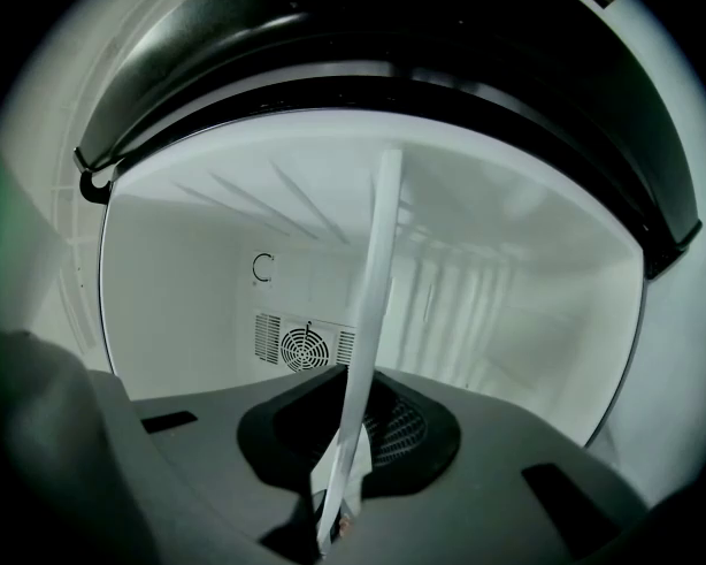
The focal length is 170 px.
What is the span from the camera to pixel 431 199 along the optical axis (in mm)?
90

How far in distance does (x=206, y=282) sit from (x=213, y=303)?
0.03m

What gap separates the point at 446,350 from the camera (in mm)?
230

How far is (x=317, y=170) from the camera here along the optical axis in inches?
3.06

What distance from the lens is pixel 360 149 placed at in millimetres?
59

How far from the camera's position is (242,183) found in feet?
0.30

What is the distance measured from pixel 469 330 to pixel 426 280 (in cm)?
10.3

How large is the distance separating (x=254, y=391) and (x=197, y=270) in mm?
203

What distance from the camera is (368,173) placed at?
0.08m

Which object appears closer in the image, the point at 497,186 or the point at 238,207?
the point at 497,186

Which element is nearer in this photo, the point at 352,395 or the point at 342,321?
the point at 352,395

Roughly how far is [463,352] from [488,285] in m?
0.10

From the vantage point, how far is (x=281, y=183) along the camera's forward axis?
9.3 cm

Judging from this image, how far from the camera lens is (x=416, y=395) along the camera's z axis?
6.9cm

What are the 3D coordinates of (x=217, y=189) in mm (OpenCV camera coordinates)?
(-98, -67, 98)

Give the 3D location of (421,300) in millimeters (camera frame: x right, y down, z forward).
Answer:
(95, 26, 231)

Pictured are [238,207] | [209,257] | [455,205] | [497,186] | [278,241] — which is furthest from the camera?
[278,241]

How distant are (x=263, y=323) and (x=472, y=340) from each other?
0.32m

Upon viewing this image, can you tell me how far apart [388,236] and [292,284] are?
215mm

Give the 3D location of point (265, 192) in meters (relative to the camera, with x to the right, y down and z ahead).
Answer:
(-0.060, -0.060, 0.103)

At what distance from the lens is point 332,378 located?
8.9cm

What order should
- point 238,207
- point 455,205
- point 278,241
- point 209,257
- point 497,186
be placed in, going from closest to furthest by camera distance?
point 497,186 → point 455,205 → point 238,207 → point 209,257 → point 278,241

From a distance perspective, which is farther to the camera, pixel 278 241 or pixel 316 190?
pixel 278 241
